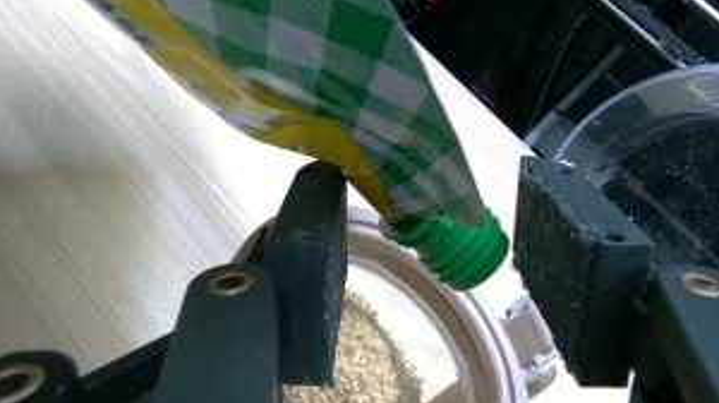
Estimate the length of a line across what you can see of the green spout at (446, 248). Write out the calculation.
True size ≈ 1.5 cm
Opposite edges: (443, 219), (451, 286)
Apparent size = √((451 - 443)² + (286 - 219)²) = 67 px
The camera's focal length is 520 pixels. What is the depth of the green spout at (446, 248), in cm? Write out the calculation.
Distance from the camera = focal length · true size / apparent size = 520 · 1.5 / 67 = 11.6 cm
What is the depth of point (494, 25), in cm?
199.5
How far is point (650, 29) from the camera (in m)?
1.48
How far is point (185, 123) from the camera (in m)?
0.27
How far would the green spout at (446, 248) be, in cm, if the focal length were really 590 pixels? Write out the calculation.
Distance from the camera = focal length · true size / apparent size = 590 · 1.5 / 67 = 13.2 cm
